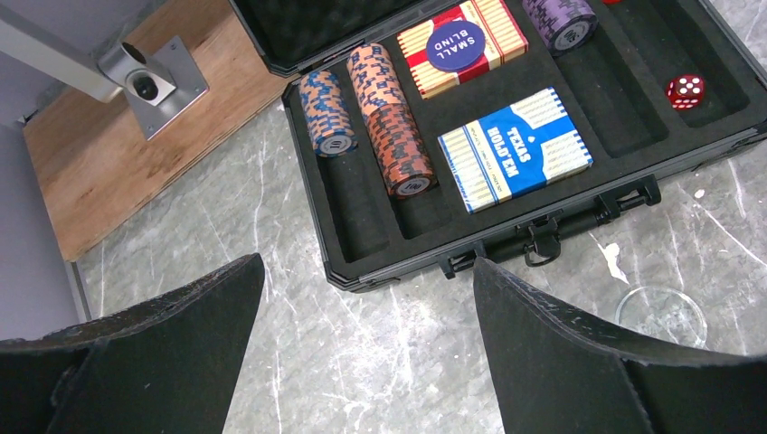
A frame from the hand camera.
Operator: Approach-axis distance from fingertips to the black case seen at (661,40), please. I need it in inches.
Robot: ~8.5in
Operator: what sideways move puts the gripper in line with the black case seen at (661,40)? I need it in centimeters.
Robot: 21.9cm to the right
